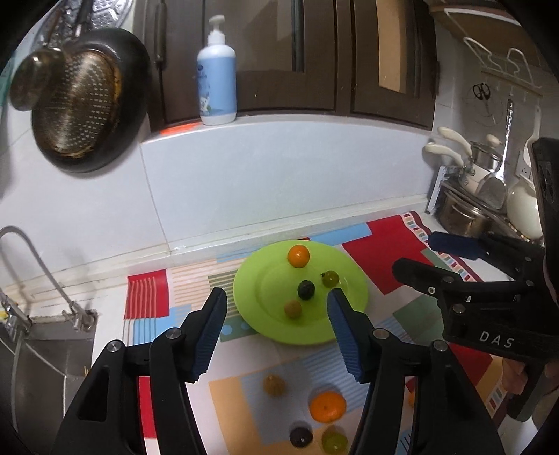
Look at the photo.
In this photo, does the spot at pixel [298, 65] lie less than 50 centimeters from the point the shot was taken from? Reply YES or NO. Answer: YES
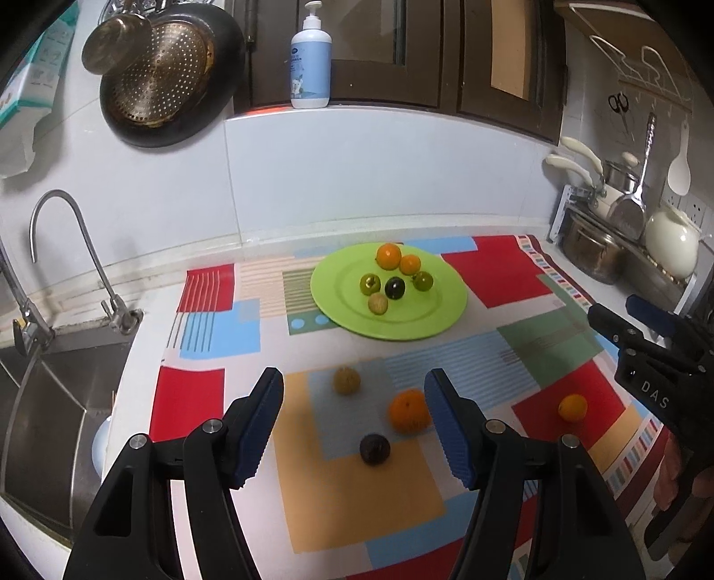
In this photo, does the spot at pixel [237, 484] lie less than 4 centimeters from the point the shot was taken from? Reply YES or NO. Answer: NO
